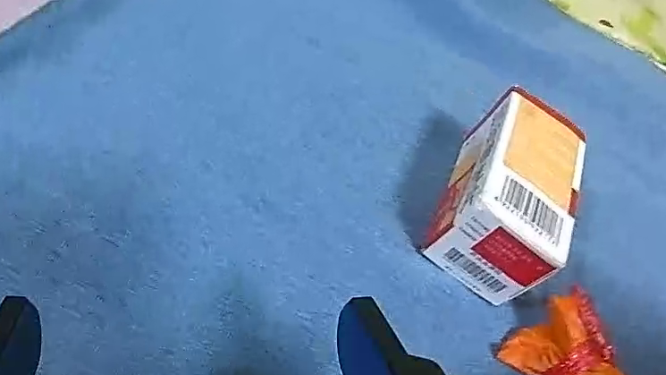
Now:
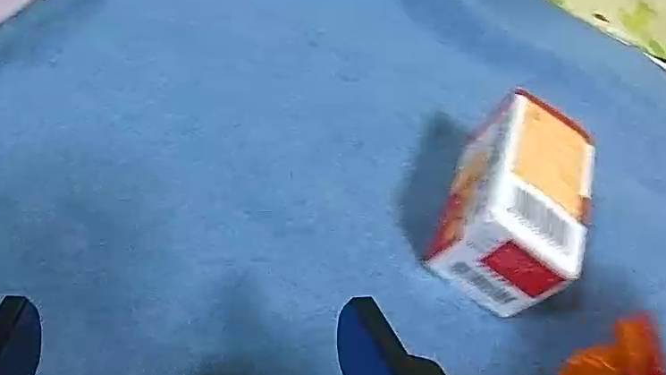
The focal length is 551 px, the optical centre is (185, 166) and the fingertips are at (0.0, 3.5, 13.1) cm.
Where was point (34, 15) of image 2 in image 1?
[49, 15]
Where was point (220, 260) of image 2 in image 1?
[222, 254]
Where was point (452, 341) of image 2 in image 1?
[447, 330]
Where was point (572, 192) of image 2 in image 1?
[563, 185]
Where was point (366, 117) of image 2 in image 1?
[366, 116]
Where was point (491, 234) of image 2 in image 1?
[482, 222]
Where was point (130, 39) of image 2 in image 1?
[141, 39]
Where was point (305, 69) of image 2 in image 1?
[309, 70]
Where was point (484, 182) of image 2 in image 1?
[477, 173]
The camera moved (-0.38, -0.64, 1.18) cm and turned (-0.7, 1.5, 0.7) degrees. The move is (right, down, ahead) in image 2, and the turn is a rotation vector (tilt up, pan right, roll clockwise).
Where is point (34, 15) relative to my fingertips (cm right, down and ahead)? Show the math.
Match in image 1: (49, 15)
Lens distortion: small
Corrected for the turn = (49, 15) rotated by (0.7, -1.5, -0.7) degrees = (31, 8)
Shift in y = 8 - 15 = -7 px, too small to triangulate
Depth ≈ 29.1 cm
Right of the camera ≈ -8.4 cm
Down from the camera ≈ -8.4 cm
From the fingertips = (right, down, depth) - fingertips = (-8.4, -8.4, 29.1) - (0.0, 3.5, 13.1) = (-8.4, -11.9, 16.0) cm
Would closing now pinch that exact spot? no
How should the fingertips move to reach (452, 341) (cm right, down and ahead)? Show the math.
Match in image 1: (447, 330)
Lens distortion: too large to triangulate
Depth ≈ 18.4 cm
Right of the camera ≈ 10.1 cm
Down from the camera ≈ 6.6 cm
From the fingertips = (right, down, depth) - fingertips = (10.1, 6.6, 18.4) - (0.0, 3.5, 13.1) = (10.1, 3.1, 5.3) cm
Would closing now pinch that exact spot? no
